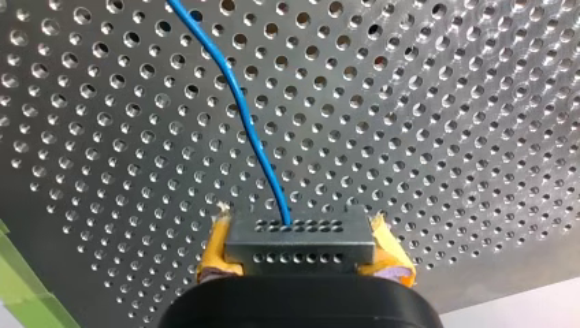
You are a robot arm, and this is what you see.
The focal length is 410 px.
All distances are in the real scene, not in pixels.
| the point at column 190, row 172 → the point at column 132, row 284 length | 12.2 cm |
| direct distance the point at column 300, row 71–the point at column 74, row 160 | 16.4 cm |
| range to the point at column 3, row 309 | 34.9 cm |
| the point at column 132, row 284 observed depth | 34.4 cm |
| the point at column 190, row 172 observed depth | 29.4 cm |
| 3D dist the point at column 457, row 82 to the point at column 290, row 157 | 12.4 cm |
